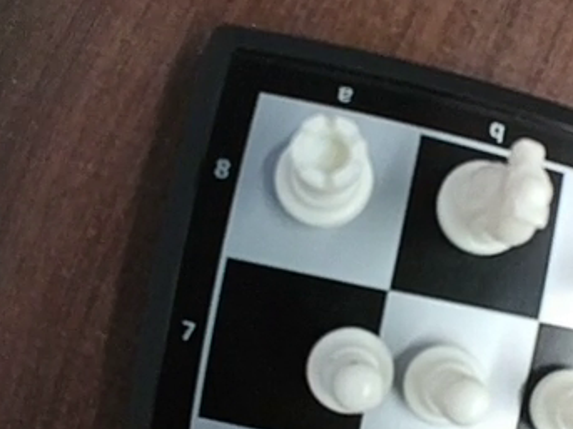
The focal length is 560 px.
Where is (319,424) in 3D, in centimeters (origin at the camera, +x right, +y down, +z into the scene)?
(0.6, 4.0, 10.3)

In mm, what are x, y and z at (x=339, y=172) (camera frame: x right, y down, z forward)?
(9, -7, 98)

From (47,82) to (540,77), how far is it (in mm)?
121

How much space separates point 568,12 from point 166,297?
0.393 feet

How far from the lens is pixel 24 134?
12.9 cm

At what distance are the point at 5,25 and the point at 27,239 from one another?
5.7 cm

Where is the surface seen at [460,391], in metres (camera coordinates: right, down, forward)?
(0.031, 0.032, 0.093)

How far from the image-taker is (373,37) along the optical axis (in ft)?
0.42

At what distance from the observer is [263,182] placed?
0.11 m

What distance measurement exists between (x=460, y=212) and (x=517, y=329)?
0.088 feet

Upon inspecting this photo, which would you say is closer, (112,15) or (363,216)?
(363,216)

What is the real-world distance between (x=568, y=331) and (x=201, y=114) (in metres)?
0.09

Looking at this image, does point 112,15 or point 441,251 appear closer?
point 441,251

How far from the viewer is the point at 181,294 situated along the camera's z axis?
107 mm

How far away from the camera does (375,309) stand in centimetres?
10.5

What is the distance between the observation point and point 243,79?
0.11 m

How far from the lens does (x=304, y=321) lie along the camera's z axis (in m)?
0.10

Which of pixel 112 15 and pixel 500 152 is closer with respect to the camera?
pixel 500 152

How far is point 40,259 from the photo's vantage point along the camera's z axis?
12.5 cm

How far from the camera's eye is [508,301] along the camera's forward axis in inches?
4.08

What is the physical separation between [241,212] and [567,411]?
7.4cm
